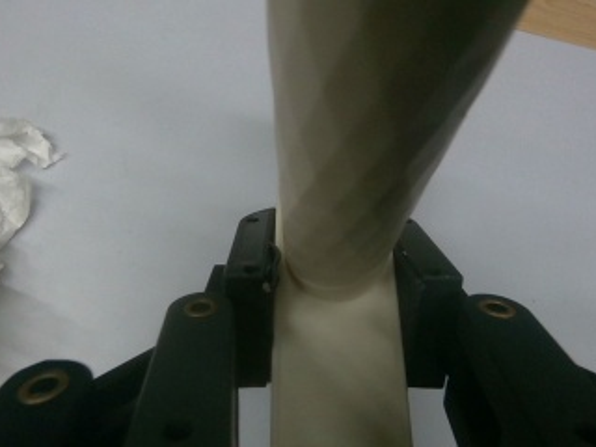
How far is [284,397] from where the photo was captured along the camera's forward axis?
0.244 feet

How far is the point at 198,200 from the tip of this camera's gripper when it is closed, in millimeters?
101

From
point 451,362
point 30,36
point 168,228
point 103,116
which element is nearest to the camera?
point 451,362

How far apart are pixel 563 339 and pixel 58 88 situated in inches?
11.18

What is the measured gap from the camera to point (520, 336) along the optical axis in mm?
66

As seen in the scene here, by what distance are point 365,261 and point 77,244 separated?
0.155 metres

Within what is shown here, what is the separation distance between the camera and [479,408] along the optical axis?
0.061m

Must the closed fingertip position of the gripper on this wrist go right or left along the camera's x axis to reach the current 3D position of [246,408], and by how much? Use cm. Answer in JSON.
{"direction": "left", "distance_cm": 2.4}

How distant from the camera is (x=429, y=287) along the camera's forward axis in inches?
3.07

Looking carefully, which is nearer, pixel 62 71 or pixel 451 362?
pixel 451 362

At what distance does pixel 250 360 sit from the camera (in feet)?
0.268

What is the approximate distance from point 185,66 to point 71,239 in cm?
12.1

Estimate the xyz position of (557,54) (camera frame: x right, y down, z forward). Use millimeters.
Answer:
(168, -109, 266)

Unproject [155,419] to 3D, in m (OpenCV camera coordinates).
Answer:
(-0.018, 0.025, 0.050)

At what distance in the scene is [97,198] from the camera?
192 mm

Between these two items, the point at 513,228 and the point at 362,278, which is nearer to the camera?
the point at 362,278

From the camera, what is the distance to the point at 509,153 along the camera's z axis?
224mm

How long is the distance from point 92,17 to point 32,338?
20.2cm

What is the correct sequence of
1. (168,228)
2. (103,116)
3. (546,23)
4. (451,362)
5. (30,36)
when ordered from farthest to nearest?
(546,23) → (30,36) → (103,116) → (168,228) → (451,362)

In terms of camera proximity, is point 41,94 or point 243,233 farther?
point 41,94

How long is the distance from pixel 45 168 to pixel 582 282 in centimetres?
26.4

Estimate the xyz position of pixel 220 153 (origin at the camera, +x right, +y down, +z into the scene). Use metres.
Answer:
(-0.040, -0.036, 0.210)

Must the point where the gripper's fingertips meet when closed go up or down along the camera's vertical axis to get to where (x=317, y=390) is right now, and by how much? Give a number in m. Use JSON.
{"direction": "down", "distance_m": 0.022}

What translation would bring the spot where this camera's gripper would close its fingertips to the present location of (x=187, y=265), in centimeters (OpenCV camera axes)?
(-5.5, 1.0, 6.7)

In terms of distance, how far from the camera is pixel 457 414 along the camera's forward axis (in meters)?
0.071

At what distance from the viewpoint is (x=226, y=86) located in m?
0.233
